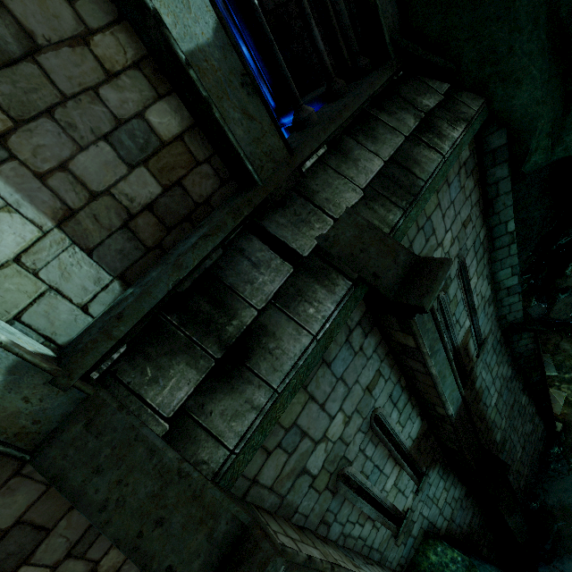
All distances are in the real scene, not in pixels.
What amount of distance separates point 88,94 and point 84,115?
187mm

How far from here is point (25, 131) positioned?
2.26 m

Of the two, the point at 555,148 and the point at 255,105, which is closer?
the point at 255,105

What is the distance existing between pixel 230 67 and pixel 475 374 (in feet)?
27.0

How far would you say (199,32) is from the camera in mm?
2557

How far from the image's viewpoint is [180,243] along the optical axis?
10.1 feet

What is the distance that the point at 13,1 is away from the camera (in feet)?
6.95

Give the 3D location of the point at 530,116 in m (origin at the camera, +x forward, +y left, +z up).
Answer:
(4.71, -4.03, 2.79)

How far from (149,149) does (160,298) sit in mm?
1476

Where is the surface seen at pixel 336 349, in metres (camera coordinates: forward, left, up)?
(3.52, -0.62, -0.79)

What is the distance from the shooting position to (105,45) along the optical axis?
2.48 metres

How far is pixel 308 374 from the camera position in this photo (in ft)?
9.70

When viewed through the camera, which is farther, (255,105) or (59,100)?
(255,105)

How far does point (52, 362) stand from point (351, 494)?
4.29m

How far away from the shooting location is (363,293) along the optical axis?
335cm

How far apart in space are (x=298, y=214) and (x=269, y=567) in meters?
3.12

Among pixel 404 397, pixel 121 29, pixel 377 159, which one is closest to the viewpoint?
pixel 121 29

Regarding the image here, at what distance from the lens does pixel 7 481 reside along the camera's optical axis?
250cm

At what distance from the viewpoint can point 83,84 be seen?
8.00ft

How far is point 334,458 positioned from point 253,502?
130 centimetres

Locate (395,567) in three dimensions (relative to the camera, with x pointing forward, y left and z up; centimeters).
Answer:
(577, -221, -567)

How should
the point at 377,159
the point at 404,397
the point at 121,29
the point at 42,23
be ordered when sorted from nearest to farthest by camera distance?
the point at 42,23
the point at 121,29
the point at 377,159
the point at 404,397

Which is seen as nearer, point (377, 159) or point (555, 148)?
point (377, 159)
